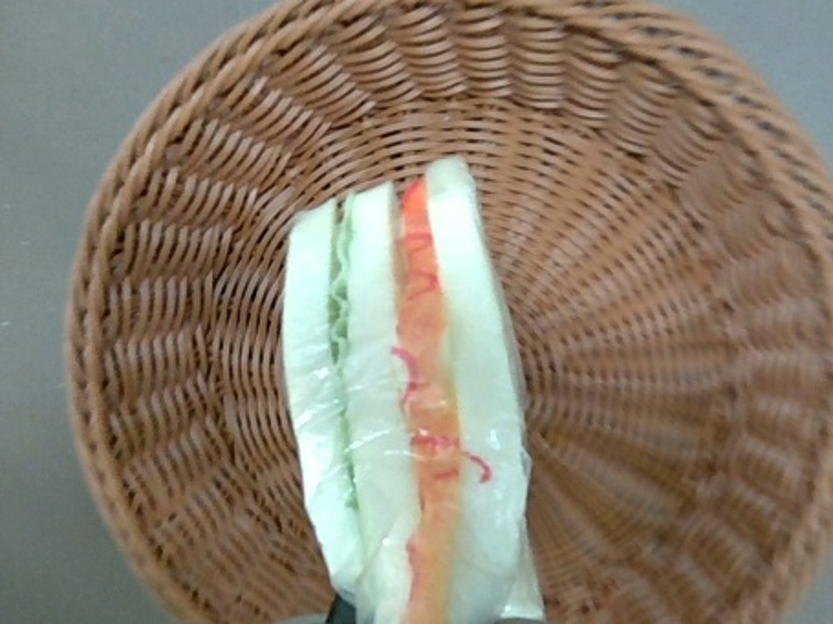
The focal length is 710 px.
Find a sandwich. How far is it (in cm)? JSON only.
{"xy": [409, 462], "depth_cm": 13.7}
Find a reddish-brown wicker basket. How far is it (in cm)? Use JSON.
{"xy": [689, 277], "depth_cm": 28.1}
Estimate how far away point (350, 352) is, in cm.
14.7
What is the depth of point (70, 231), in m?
0.310
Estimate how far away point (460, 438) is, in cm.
13.9
